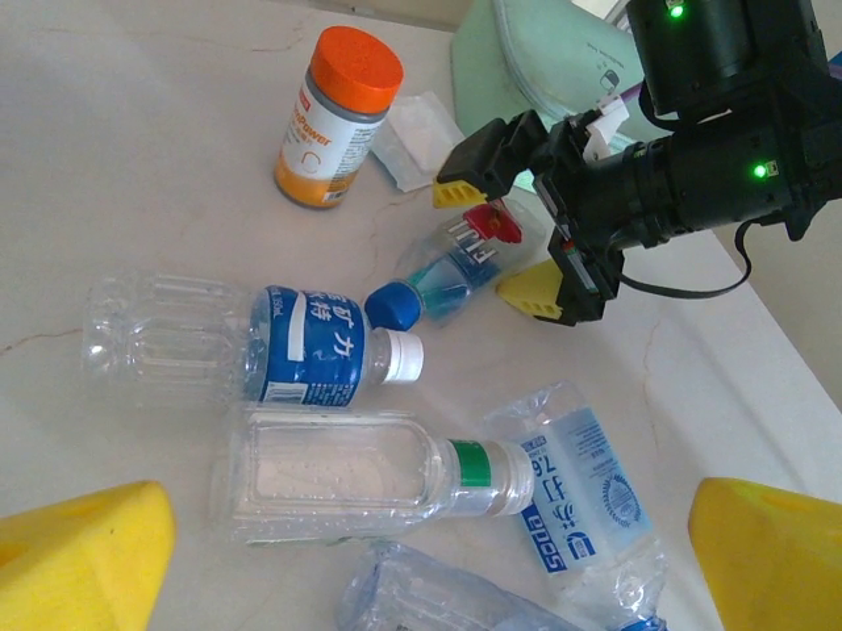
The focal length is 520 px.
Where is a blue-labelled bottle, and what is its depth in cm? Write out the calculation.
Position in the image: (171, 341)
Opposite edges: (83, 334), (423, 358)
Span in the image = √((423 - 83)² + (358 - 334)²) = 341 px
Real span ≈ 16.2 cm
Depth = focal length × real span / span in the image = 520 × 16.2 / 341 = 24.7 cm
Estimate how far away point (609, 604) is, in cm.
27.3
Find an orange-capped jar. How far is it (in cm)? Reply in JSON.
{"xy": [355, 72], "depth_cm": 28.2}
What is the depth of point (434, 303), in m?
0.348
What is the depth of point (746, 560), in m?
0.078
